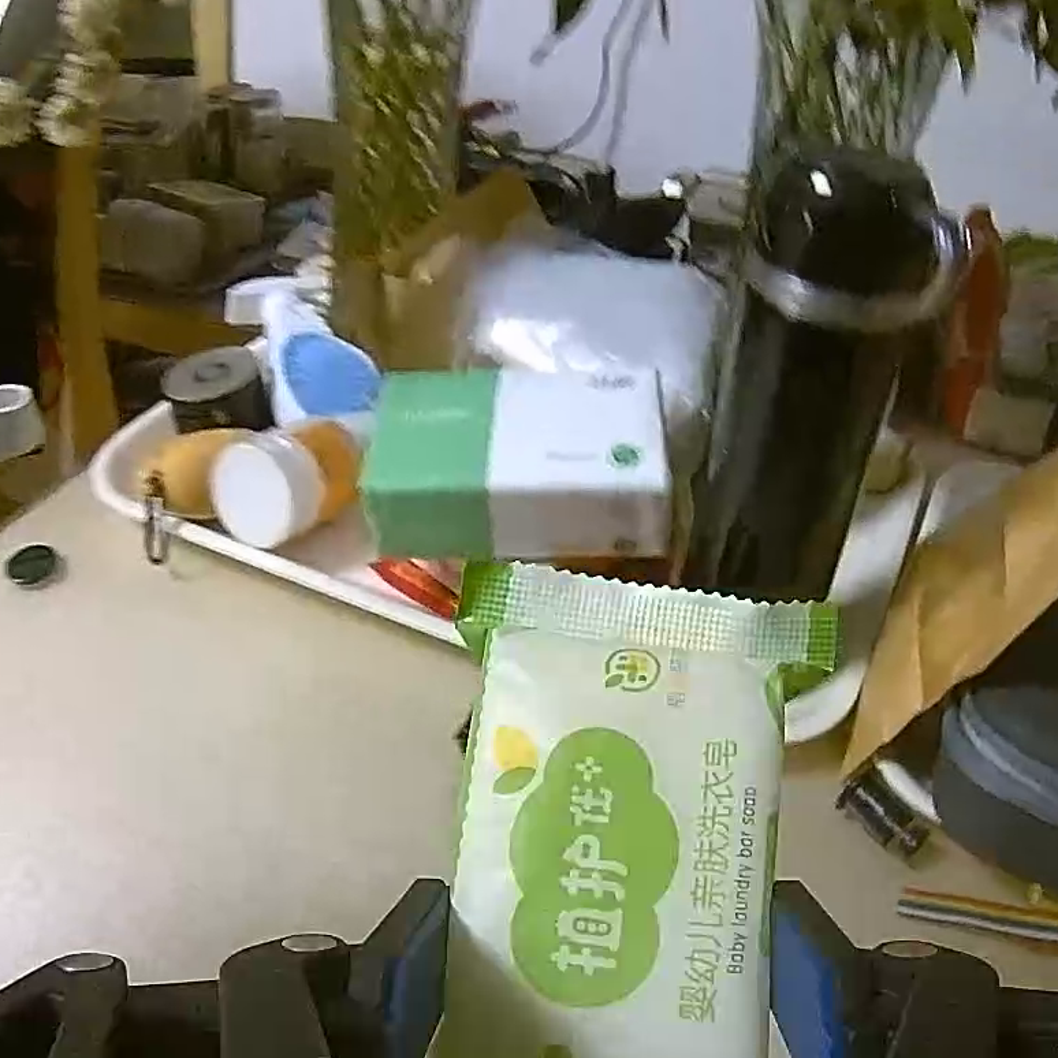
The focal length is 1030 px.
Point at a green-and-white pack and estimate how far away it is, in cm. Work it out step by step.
Position in the image: (606, 997)
Endpoints: (457, 867), (768, 899)
Size in pixels = √((768 - 457)² + (899 - 867)²) = 313 px
Real size ≈ 4.3 cm
Depth = focal length × real size / size in pixels = 1030 × 4.3 / 313 = 14.2 cm
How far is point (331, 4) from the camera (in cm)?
47.5
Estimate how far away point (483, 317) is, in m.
0.54
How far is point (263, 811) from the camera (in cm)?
39.3
